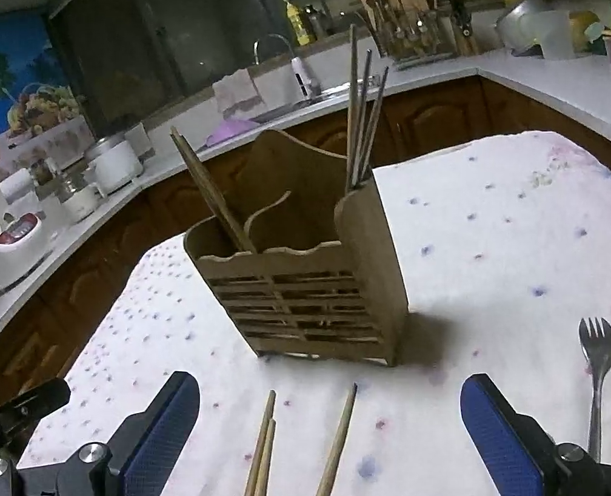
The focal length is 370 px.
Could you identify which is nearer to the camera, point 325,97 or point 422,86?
point 422,86

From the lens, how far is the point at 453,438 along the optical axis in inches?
7.86

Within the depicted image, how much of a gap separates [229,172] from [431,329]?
1.26 metres

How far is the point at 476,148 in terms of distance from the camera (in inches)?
20.77

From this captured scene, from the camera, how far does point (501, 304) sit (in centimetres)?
27.6

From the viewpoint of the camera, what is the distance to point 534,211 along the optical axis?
358 mm

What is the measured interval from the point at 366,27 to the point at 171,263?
4.798 ft

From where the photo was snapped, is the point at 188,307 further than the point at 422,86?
No

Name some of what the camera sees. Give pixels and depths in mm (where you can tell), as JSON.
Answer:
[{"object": "tropical poster", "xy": [17, 101]}, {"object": "white counter", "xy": [593, 92], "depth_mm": 491}]

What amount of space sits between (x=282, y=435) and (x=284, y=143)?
221 mm

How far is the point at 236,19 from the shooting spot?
1.73m

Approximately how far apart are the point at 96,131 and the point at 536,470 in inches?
105.00

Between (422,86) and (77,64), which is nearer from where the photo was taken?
(422,86)

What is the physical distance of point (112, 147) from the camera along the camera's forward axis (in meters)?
1.66

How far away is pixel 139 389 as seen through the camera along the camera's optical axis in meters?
0.37

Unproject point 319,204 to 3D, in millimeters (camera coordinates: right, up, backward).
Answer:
(11, 34, -291)

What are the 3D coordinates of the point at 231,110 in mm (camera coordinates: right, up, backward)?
(-387, 713, -1820)

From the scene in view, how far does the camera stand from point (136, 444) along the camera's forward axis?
76 millimetres
